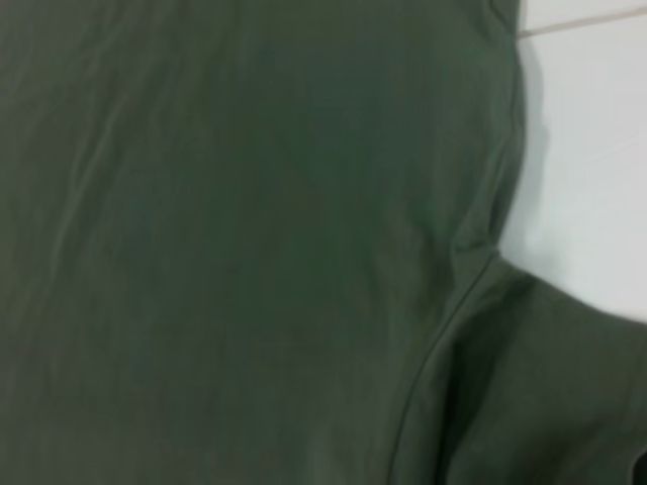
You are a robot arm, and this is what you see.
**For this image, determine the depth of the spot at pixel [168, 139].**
356 millimeters

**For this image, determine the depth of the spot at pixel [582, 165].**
253 millimeters

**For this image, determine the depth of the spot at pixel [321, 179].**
301 millimeters

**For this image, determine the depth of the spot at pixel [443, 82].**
298 millimeters

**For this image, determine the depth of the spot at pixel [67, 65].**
429 millimeters

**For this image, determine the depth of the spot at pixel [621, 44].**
271 millimeters

